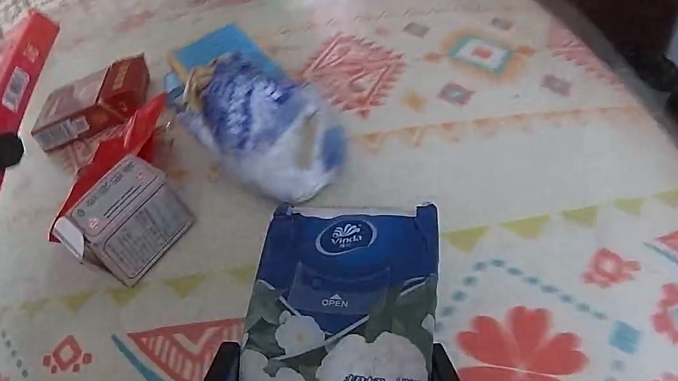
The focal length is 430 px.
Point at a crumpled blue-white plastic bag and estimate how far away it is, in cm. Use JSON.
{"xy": [266, 128], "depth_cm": 18.4}
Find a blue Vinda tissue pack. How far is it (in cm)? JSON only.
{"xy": [348, 318], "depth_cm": 11.0}
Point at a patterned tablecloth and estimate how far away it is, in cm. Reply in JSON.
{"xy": [512, 192], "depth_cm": 19.0}
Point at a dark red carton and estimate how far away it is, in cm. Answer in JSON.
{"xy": [91, 101], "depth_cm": 25.4}
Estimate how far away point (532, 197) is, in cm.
18.7
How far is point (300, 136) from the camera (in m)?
0.189
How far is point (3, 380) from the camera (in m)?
0.164
